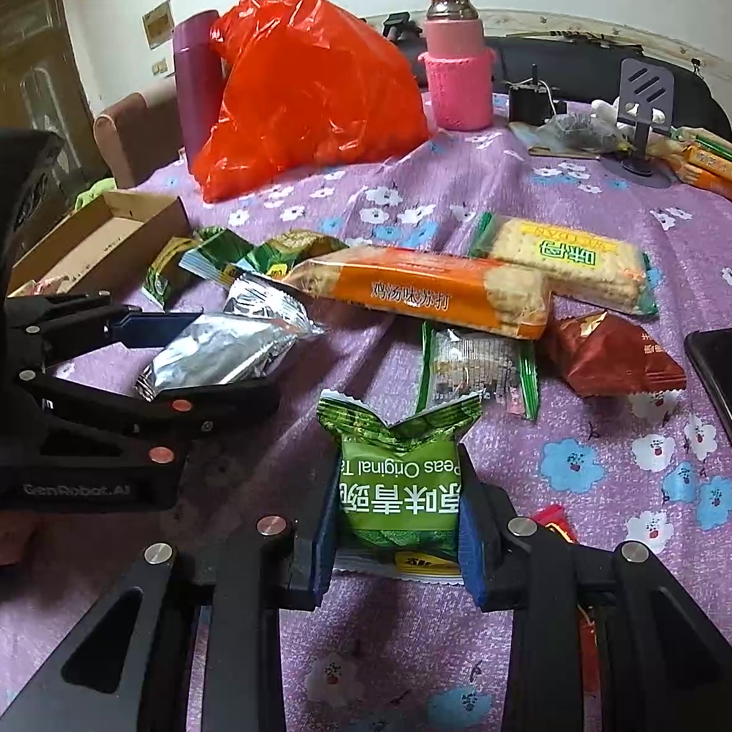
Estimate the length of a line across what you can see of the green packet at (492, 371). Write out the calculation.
Real size ≈ 4.9 cm
Edges: (422, 365), (537, 376)
Apparent size = √((537 − 422)² + (376 − 365)²) = 116 px
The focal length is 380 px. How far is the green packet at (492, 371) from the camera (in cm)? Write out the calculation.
Distance from the camera = focal length × real size ÷ apparent size = 380 × 4.9 ÷ 116 = 16.1 cm
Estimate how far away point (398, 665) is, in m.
0.090
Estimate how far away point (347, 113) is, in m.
0.313
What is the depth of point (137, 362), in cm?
19.8
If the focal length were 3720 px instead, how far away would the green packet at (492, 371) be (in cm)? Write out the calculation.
Distance from the camera = focal length × real size ÷ apparent size = 3720 × 4.9 ÷ 116 = 157.1 cm
